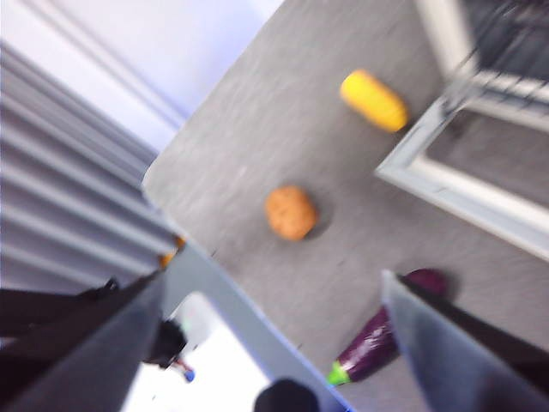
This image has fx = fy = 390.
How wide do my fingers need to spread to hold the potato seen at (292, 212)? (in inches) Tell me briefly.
Approximately 3.1 inches.

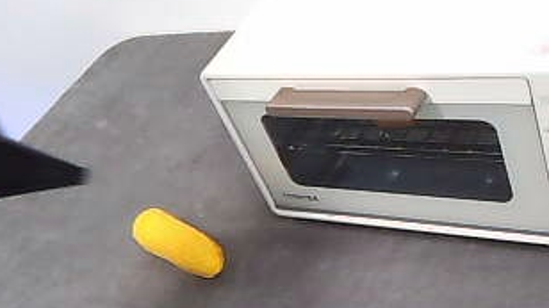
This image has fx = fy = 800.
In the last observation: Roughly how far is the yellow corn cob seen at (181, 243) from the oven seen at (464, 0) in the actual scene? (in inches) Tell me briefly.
About 14.2 inches apart.

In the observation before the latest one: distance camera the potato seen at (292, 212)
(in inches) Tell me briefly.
I'd estimate 20.2 inches.

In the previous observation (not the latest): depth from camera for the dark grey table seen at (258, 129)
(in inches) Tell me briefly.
Somewhere near 27.8 inches.

